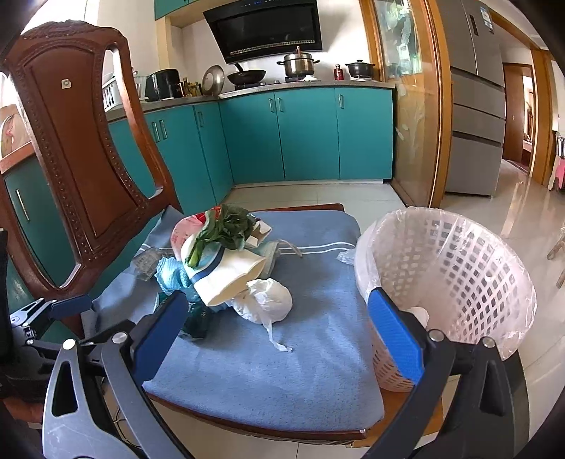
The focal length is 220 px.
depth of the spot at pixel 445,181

3 ft.

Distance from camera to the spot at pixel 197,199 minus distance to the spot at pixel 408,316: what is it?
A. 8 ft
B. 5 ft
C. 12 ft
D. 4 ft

D

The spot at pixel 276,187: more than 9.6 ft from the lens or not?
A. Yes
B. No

B

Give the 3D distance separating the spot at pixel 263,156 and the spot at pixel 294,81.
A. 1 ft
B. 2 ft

B

